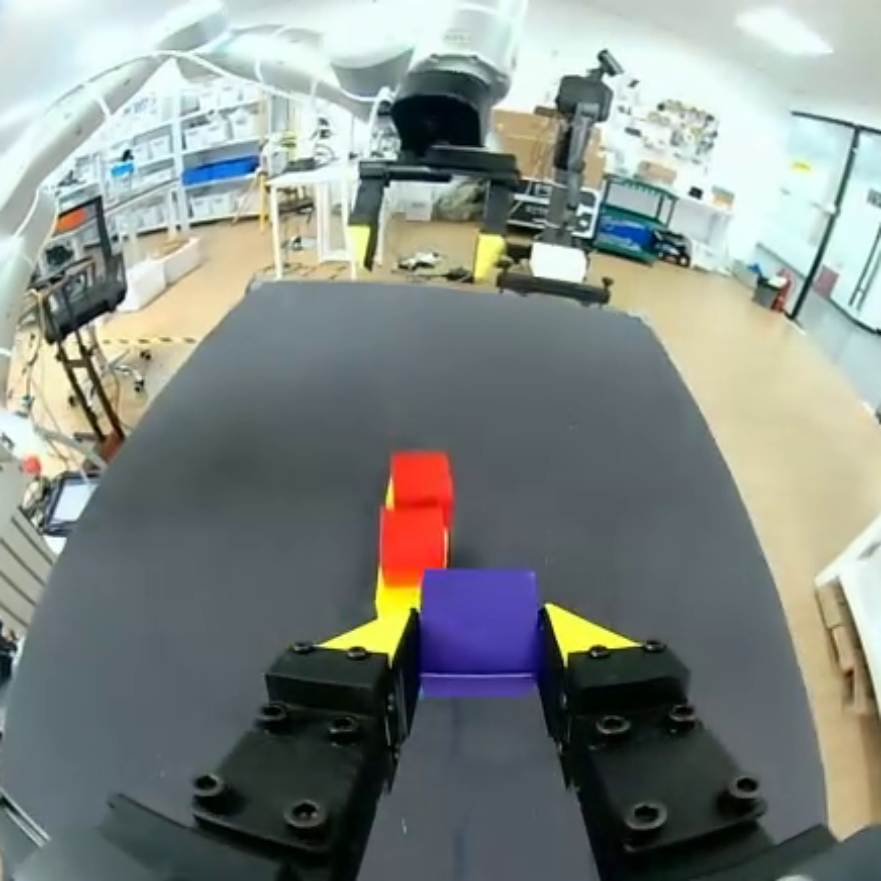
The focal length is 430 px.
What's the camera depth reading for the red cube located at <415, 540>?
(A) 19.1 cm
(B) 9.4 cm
A
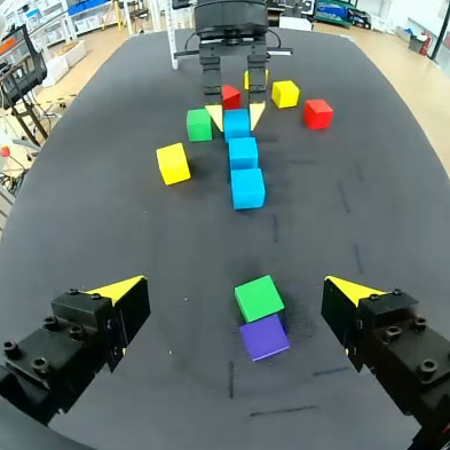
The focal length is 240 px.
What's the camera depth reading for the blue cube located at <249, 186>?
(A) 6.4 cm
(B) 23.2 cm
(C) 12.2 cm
B
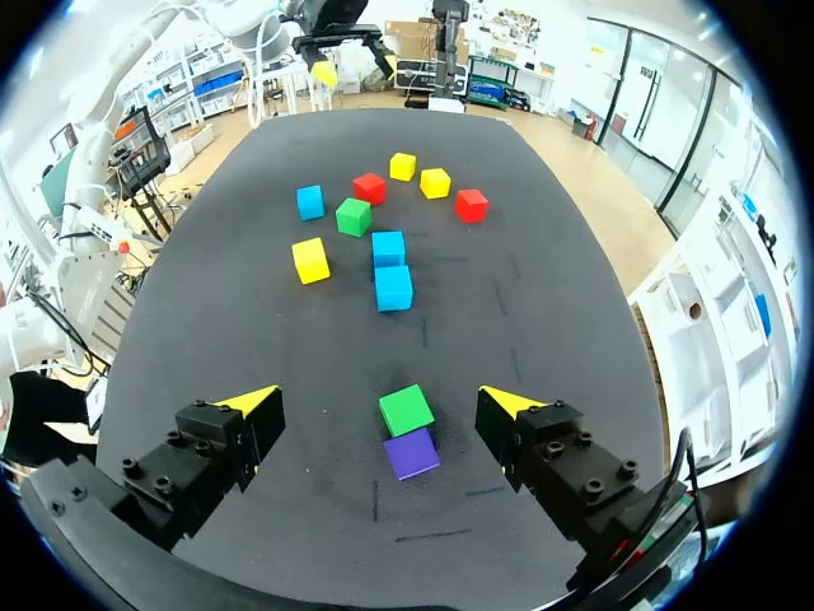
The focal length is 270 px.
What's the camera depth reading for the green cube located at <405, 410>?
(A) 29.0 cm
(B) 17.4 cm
B
